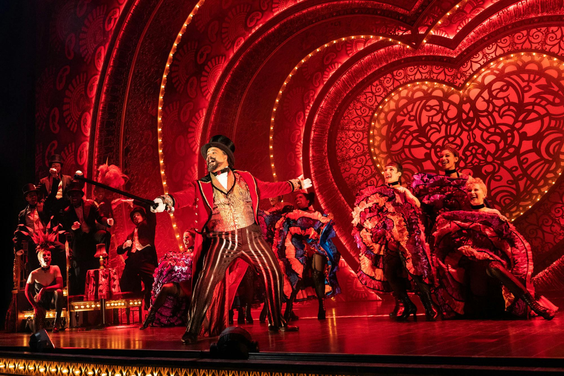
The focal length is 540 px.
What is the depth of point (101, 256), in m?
7.13
